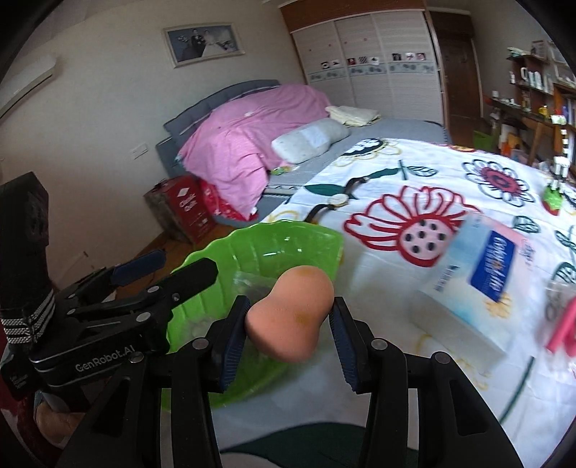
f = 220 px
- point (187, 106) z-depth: 1.8 m
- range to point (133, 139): 1.5 m
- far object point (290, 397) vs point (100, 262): point (100, 262)
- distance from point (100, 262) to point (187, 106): 1.8 m
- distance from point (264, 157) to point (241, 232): 1.2 m
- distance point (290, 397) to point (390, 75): 3.8 m
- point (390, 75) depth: 2.4 m
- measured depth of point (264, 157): 1.3 m
